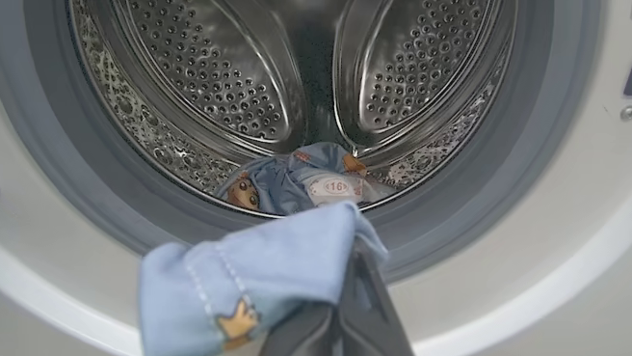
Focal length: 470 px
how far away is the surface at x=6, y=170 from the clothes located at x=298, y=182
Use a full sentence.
The real-world distance between the clothes located at x=298, y=182 and the surface at x=6, y=170 is approximately 20.8 centimetres.
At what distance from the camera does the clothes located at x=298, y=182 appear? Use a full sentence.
The camera's distance to the clothes located at x=298, y=182 comes out to 40.3 centimetres.
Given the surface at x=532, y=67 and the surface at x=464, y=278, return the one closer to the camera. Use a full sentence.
Checking the surface at x=532, y=67 against the surface at x=464, y=278, the one with less depth is the surface at x=532, y=67.
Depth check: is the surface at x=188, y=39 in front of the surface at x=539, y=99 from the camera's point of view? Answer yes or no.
No.
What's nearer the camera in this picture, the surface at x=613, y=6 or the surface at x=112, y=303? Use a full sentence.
The surface at x=613, y=6 and the surface at x=112, y=303 differ in depth, and the closer of them is the surface at x=613, y=6.
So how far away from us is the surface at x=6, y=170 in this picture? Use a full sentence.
The estimated depth of the surface at x=6, y=170 from the camera is 28.4 centimetres.
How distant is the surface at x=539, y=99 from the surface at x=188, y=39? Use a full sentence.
The straight-line distance between the surface at x=188, y=39 and the surface at x=539, y=99 is 45.4 centimetres.
